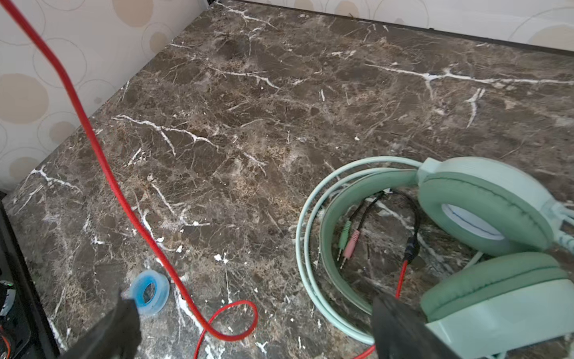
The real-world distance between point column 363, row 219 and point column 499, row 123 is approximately 21.2 cm.
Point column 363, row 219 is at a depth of 34.3 cm.
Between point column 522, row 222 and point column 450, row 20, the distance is 39.3 cm.
